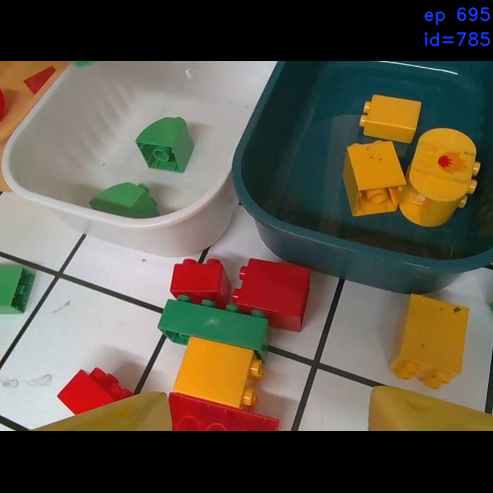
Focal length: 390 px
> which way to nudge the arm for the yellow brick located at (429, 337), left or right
Right
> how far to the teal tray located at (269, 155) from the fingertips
Approx. 21.5 centimeters
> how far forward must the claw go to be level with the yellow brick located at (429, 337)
Approx. 10.3 centimeters
